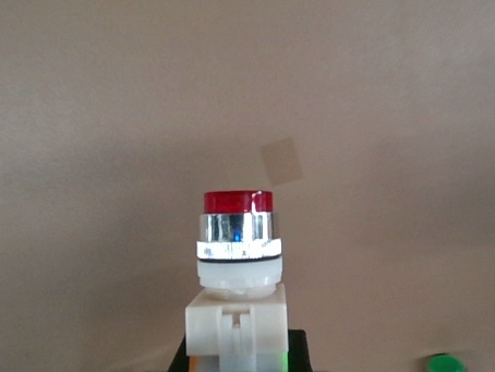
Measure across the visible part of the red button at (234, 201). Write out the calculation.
True span ≈ 2.2 cm
Edges: (204, 201), (272, 201)
Span in the image = 272 - 204 = 68 px
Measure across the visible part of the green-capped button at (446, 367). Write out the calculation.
True span ≈ 2.5 cm
Edges: (427, 367), (463, 367)
Span in the image = 463 - 427 = 36 px
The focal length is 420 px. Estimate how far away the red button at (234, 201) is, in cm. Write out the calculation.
Distance = focal length × true span / span in the image = 420 × 2.2 / 68 = 13.6 cm
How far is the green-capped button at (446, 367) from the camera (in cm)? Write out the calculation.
Distance = focal length × true span / span in the image = 420 × 2.5 / 36 = 29.2 cm
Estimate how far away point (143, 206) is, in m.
0.302
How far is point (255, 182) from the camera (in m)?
0.296
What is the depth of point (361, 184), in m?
0.295
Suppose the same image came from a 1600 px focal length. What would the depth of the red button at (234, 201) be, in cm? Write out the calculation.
Distance = focal length × true span / span in the image = 1600 × 2.2 / 68 = 51.8 cm
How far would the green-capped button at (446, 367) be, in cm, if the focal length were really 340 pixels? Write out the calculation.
Distance = focal length × true span / span in the image = 340 × 2.5 / 36 = 23.6 cm
